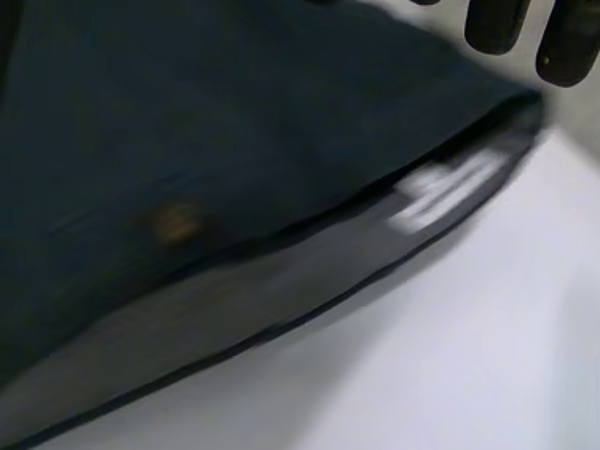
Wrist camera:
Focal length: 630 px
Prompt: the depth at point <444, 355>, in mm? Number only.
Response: 314

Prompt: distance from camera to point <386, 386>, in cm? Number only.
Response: 28.0

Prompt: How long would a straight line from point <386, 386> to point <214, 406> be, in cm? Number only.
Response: 8.5

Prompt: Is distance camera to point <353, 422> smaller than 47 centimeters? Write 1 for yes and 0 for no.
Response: 1

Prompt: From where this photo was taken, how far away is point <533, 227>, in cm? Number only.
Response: 45.6

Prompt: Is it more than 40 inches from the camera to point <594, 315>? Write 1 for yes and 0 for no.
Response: 0

